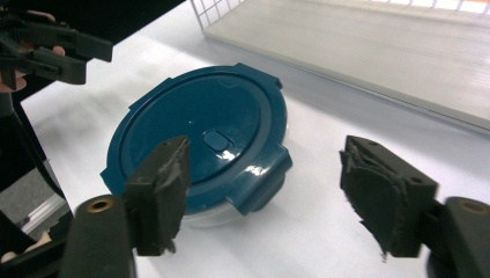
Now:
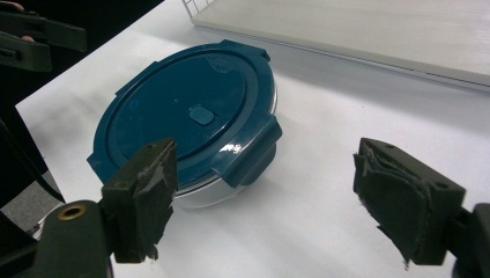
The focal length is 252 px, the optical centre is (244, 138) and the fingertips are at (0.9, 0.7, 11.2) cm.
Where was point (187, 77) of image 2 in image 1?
[202, 98]
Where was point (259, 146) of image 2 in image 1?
[270, 177]
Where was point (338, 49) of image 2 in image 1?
[346, 77]
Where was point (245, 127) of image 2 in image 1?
[258, 157]
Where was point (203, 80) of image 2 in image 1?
[218, 104]
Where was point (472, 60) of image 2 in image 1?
[473, 103]
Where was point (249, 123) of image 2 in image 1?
[262, 153]
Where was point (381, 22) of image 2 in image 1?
[389, 55]
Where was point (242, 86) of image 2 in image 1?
[255, 114]
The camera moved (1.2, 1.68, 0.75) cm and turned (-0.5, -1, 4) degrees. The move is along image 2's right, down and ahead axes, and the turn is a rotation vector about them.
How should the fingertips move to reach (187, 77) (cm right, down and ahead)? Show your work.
In image 1: (202, 98)
Lens distortion: small
With the camera's turn undone = (202, 98) rotated by (0.5, 1, -4) degrees = (204, 99)
Parallax in y = 99 − 77 = 22 px
Pixels from centre = 99 − 138 = -39 px
Depth = (focal length × move down − pixels from centre × move ahead) / parallax = (252 × 1.68 − (-39) × 0.75) / 22 = (423.36 − (-29.25)) / 22 = 452.61 / 22 = 20.6 cm
Right of the camera = (x − centre x) × depth / focal length = (187 − 244) × 20.6 / 252 = -4.7 cm
Down from the camera = (y − centre y) × depth / focal length = (77 − 138) × 20.6 / 252 = -5.0 cm
From the fingertips = (right, down, depth) − fingertips = (-4.7, -5.0, 20.6) − (0.9, 0.7, 11.2) = (-5.6, -5.7, 9.4) cm
Would closing now pinch that exact spot? no
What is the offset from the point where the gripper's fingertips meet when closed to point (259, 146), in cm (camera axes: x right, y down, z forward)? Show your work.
In image 1: (270, 177)
Lens distortion: small
With the camera's turn undone = (270, 177) rotated by (0.5, 1, -4) degrees = (277, 173)
Parallax in y = 173 − 146 = 27 px
Pixels from centre = 173 − 138 = 35 px
Depth = (focal length × move down − pixels from centre × move ahead) / parallax = (252 × 1.68 − 35 × 0.75) / 27 = (423.36 − 26.25) / 27 = 397.11 / 27 = 14.7 cm
Right of the camera = (x − centre x) × depth / focal length = (259 − 244) × 14.7 / 252 = 0.9 cm
Down from the camera = (y − centre y) × depth / focal length = (146 − 138) × 14.7 / 252 = 0.5 cm
From the fingertips = (right, down, depth) − fingertips = (0.9, 0.5, 14.7) − (0.9, 0.7, 11.2) = (0.0, -0.2, 3.5) cm
Would closing now pinch that exact spot? no
